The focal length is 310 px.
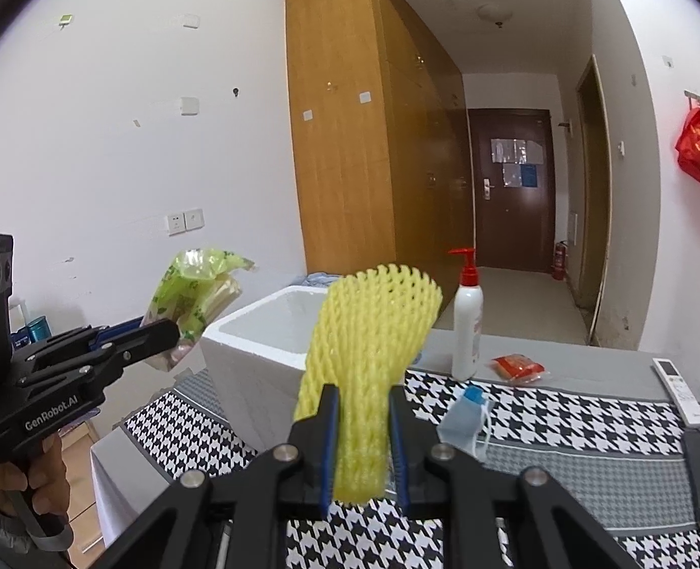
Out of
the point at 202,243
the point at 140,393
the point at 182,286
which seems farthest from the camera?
the point at 202,243

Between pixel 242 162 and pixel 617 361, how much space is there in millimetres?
1606

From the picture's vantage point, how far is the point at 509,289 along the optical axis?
9.510ft

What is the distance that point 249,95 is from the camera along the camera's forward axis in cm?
134.6

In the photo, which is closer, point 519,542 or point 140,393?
point 519,542

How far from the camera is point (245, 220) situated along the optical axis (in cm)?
145.6

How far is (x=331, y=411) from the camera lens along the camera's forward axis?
0.316 feet

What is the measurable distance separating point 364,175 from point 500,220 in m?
2.66

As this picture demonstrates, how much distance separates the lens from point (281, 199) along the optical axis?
165.4 centimetres

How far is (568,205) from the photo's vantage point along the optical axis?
285.9 cm

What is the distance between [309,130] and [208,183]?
0.68 meters

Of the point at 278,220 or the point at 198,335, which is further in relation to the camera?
the point at 278,220

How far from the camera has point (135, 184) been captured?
0.94 meters

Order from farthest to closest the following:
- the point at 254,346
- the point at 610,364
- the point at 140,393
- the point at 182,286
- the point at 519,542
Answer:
the point at 140,393, the point at 610,364, the point at 254,346, the point at 182,286, the point at 519,542

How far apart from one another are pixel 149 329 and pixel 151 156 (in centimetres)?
120.4

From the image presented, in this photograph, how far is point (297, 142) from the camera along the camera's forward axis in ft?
5.43

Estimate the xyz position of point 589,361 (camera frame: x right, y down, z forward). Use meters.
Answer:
(0.427, 0.126, 0.417)

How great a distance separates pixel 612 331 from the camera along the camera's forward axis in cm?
130.2

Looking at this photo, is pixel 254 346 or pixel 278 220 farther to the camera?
pixel 278 220

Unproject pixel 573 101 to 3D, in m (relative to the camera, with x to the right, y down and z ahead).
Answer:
(2.089, -1.836, 1.988)

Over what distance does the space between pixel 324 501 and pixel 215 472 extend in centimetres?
33.9

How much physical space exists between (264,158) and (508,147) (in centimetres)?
303.0

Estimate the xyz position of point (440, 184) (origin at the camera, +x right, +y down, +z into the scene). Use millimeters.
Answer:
(689, -786, 2252)
